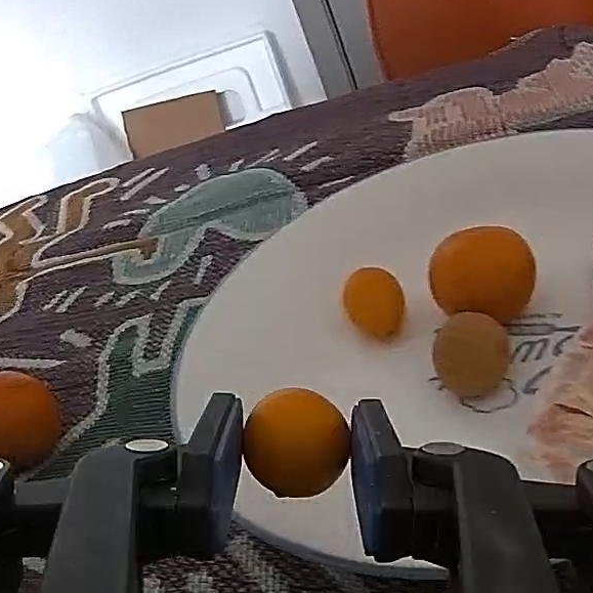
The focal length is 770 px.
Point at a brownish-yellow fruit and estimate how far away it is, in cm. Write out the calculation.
Position in the image: (471, 353)
Edge pixels: (471, 312), (471, 399)
Size in the image = 399 - 312 = 87 px
True size ~ 2.8 cm
Distance from the camera = focal length * true size / size in the image = 770 * 2.8 / 87 = 24.8 cm
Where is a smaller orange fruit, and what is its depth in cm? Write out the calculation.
Position in the image: (374, 302)
Edge pixels: (373, 266), (373, 341)
Size in the image = 341 - 266 = 75 px
True size ~ 2.7 cm
Distance from the camera = focal length * true size / size in the image = 770 * 2.7 / 75 = 27.7 cm
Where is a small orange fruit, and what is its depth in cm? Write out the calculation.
Position in the image: (297, 440)
Edge pixels: (296, 388), (296, 498)
Size in the image = 498 - 388 = 110 px
True size ~ 1.9 cm
Distance from the camera = focal length * true size / size in the image = 770 * 1.9 / 110 = 13.3 cm
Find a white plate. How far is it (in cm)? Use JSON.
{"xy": [282, 292], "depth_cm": 28.8}
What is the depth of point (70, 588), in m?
0.063
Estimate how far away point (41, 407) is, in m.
0.286
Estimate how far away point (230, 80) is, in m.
1.745
